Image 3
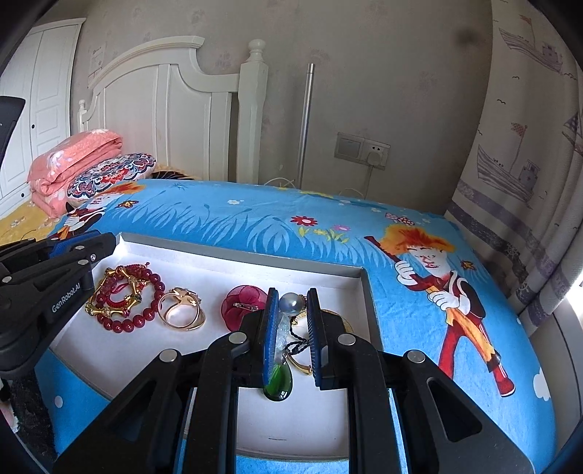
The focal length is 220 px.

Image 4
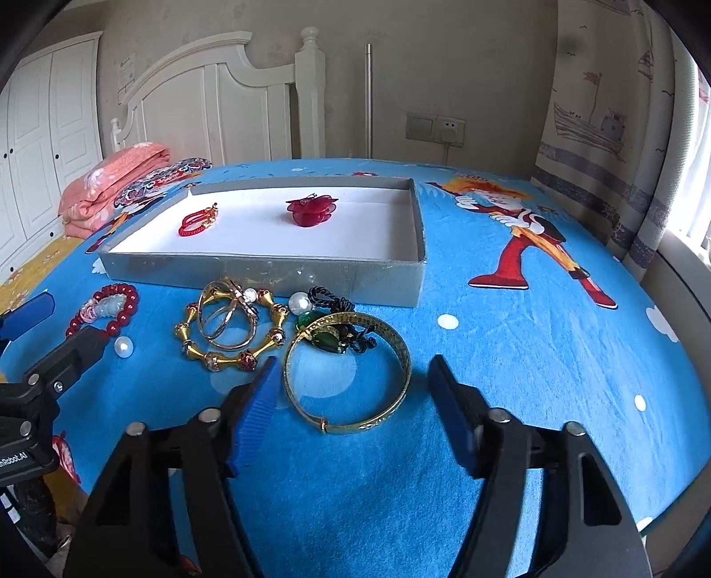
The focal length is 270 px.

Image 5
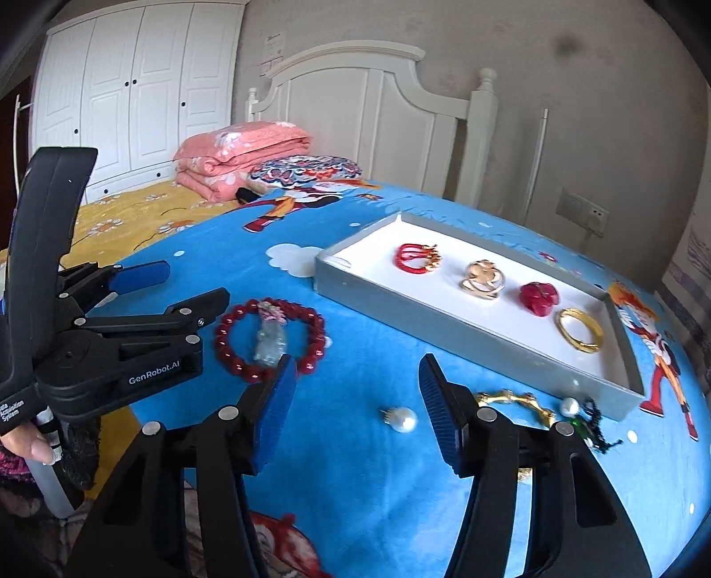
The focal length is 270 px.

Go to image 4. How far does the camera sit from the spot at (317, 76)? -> 24.8 inches.
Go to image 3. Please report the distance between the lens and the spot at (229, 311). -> 6.7 inches.
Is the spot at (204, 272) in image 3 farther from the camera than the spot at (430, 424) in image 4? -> Yes.
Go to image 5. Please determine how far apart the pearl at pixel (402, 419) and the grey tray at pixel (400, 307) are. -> 3.1 inches.
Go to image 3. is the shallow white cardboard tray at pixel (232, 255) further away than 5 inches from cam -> Yes.
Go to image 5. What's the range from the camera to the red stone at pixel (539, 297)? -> 8.5 inches.
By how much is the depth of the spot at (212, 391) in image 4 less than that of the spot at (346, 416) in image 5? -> 1.0 inches.
